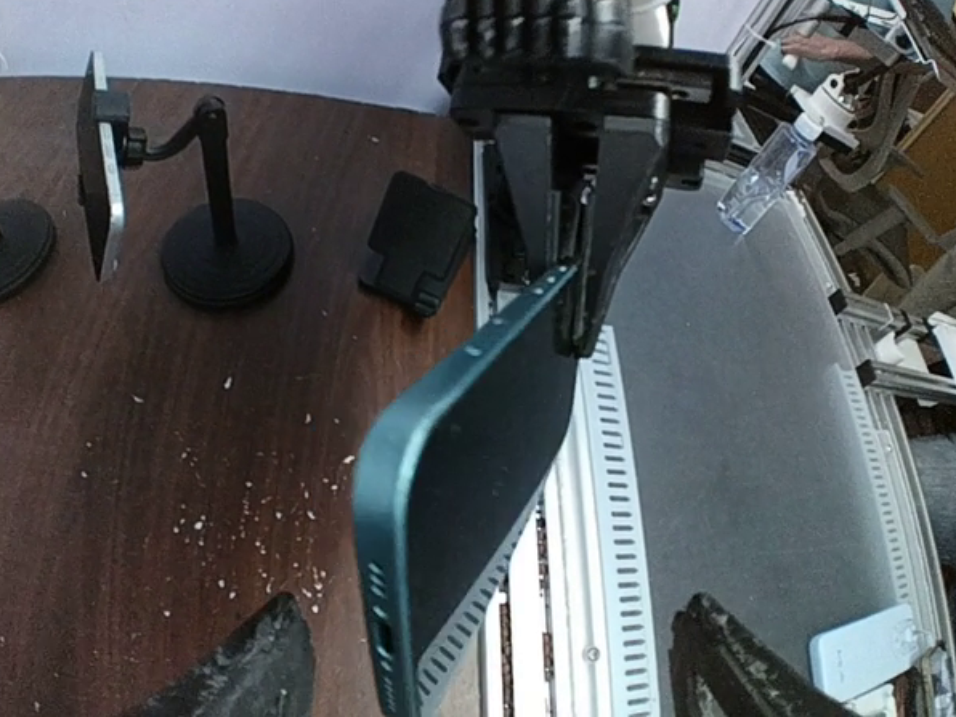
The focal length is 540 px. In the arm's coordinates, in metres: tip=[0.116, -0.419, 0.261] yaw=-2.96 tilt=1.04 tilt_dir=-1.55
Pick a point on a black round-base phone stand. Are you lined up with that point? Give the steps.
Black round-base phone stand: pixel (214, 276)
Going straight down, the gripper lands at: (380, 653)
Offset right in the image ≈ -0.160 m
Offset up in the image ≈ 0.246 m
Image right, in the arm's axes = (cos(yaw), sin(yaw)) = (cos(-2.96), sin(-2.96)) = (-0.984, -0.181)
Image up, in the arm's axes = (-sin(yaw), cos(yaw)) = (0.181, -0.984)
Move = offset right × image right + offset up × image up = -0.160 × (-0.984, -0.181) + 0.246 × (0.181, -0.984) = (0.202, -0.213) m
Target = tip + move = (0.116, -0.419) + (0.202, -0.213) = (0.318, -0.632) m
Length of the move = √(0.202² + (-0.213)²) = 0.294 m
Lined up (within 0.02 m)? 0.294 ≥ 0.02, so no
